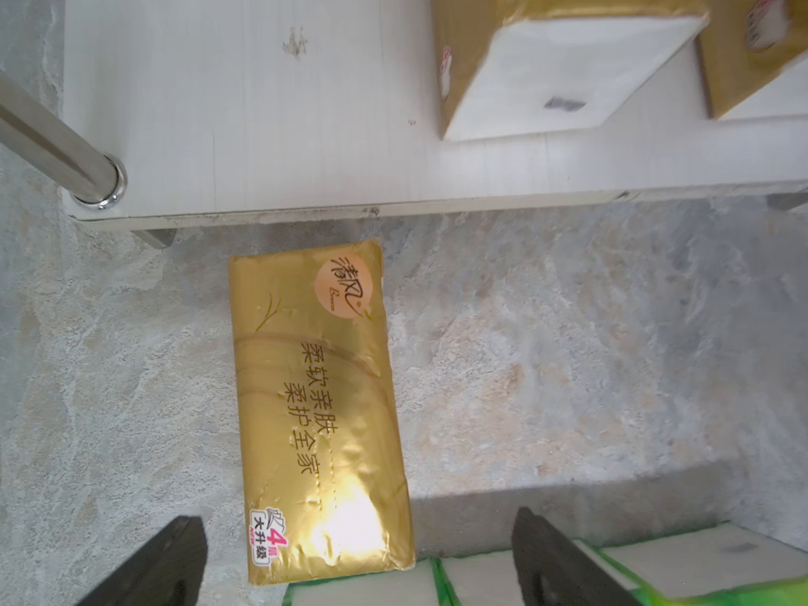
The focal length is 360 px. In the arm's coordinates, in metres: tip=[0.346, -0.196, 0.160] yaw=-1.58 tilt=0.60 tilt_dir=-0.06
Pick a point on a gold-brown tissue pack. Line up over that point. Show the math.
Gold-brown tissue pack: pixel (322, 456)
Going straight down, the gripper lands at: (357, 452)
Gap right in the image ≈ -0.017 m
Gap up in the image ≈ -0.002 m
Image right, in the arm's axes = (cos(yaw), sin(yaw)) = (cos(-1.58), sin(-1.58)) = (-0.009, -1.000)
Image up, in the arm's axes = (-sin(yaw), cos(yaw)) = (1.000, -0.009)
Move = gap right · image right + gap up · image up = -0.017 · (-0.009, -1.000) + (-0.002) · (1.000, -0.009) = (-0.002, 0.017) m
New position = tip + move = (0.346, -0.196) + (-0.002, 0.017) = (0.344, -0.179) m
Length of the move = √((-0.002)² + 0.017²) = 0.017 m
Lined up already (within 0.02 m)? 0.017 < 0.02, so yes
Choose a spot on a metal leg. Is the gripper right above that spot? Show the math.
Metal leg: pixel (157, 239)
Going straight down, the gripper lands at: (357, 452)
Gap right in the image ≈ -0.134 m
Gap up in the image ≈ 0.120 m
Image right, in the arm's axes = (cos(yaw), sin(yaw)) = (cos(-1.58), sin(-1.58)) = (-0.009, -1.000)
Image up, in the arm's axes = (-sin(yaw), cos(yaw)) = (1.000, -0.009)
Move = gap right · image right + gap up · image up = -0.134 · (-0.009, -1.000) + 0.120 · (1.000, -0.009) = (0.121, 0.133) m
New position = tip + move = (0.346, -0.196) + (0.121, 0.133) = (0.467, -0.063) m
Length of the move = √(0.121² + 0.133²) = 0.180 m
Lined up (within 0.02 m)? 0.180 ≥ 0.02, so no
